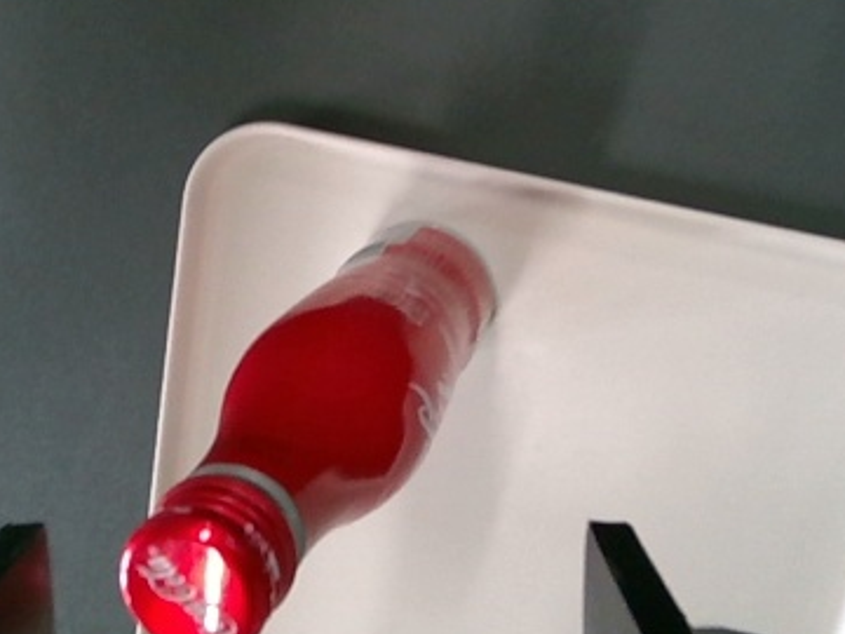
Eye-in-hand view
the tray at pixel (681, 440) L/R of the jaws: right
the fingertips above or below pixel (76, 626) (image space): above
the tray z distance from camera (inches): 12.4
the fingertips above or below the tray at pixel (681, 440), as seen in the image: below
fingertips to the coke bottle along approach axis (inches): 2.1
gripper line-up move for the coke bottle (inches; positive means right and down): 0.2, -0.3
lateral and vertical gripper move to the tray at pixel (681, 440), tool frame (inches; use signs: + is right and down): 4.7, 1.6
